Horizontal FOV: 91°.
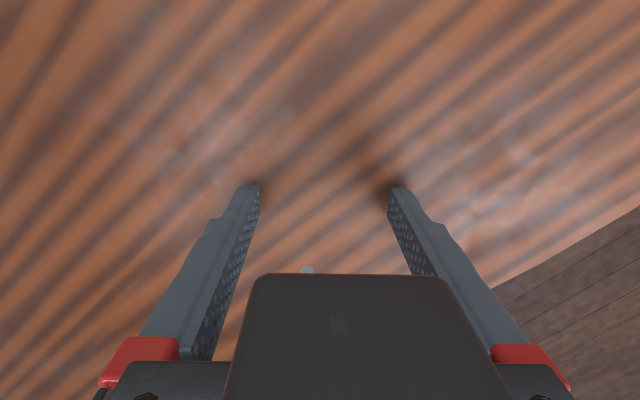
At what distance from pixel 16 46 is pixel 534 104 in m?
0.23

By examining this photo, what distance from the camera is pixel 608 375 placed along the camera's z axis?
142.2 centimetres

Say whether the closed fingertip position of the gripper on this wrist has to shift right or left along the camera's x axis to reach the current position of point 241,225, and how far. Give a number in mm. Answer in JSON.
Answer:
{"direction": "left", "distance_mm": 34}

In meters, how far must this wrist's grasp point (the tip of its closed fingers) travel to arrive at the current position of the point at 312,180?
0.01

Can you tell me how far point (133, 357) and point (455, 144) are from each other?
152 millimetres

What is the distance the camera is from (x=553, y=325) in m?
1.28

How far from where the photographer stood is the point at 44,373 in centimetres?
22.5

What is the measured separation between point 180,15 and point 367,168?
106mm

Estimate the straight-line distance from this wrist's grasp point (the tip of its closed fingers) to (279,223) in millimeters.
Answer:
28

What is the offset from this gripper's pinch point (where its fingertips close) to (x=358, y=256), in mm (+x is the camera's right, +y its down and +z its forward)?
(20, 33, 17)

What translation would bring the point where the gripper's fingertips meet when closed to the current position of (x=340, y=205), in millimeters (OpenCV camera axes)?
(9, 3, 2)

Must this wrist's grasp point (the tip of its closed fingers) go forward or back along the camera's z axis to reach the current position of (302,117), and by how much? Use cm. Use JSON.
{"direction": "back", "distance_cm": 1.9}

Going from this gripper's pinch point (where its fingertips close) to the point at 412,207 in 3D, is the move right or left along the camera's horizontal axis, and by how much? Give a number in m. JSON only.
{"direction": "right", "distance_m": 0.040}

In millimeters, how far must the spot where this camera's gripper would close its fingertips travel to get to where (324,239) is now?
25

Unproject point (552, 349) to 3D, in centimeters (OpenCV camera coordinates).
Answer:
(98.6, 63.4, 134.3)

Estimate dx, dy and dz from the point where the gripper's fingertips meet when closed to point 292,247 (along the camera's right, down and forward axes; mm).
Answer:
(-18, 27, 13)

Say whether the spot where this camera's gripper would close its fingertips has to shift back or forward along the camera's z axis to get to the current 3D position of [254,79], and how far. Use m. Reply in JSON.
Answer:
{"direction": "back", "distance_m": 0.026}

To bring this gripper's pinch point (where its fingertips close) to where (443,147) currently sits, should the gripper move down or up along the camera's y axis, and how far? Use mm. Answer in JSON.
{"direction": "up", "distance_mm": 26}

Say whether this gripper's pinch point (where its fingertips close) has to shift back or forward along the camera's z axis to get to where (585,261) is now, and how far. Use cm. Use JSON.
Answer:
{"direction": "forward", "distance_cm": 97.7}

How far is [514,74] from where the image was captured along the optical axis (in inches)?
5.63
